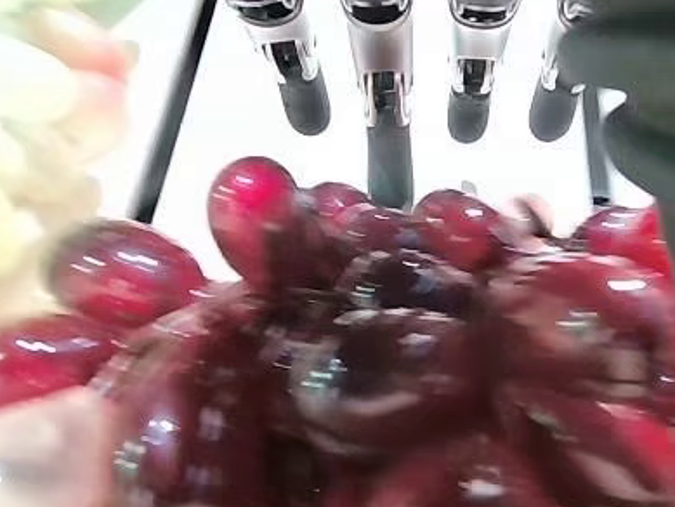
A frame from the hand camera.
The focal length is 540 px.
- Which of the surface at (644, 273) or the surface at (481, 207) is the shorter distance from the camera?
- The surface at (644, 273).
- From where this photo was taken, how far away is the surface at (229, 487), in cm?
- 9.9 centimetres.
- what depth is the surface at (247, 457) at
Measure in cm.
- 10.2 centimetres.
